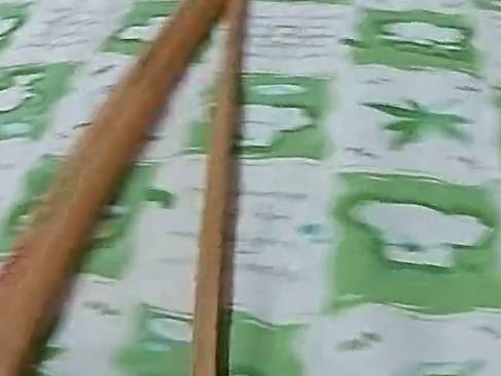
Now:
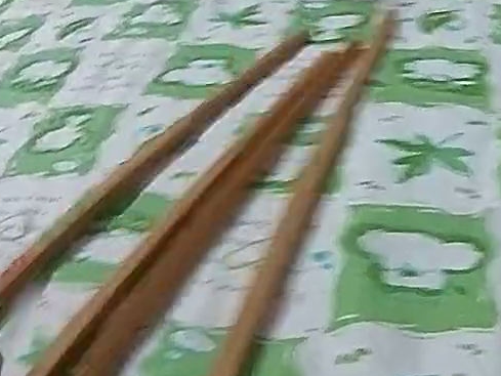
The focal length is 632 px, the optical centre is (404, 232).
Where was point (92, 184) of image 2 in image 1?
[46, 150]
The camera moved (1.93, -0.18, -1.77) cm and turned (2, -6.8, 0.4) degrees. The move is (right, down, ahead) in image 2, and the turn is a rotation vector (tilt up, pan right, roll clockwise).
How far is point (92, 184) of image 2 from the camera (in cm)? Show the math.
In image 1: (46, 150)
Lens distortion: too large to triangulate
Depth ≈ 20.0 cm
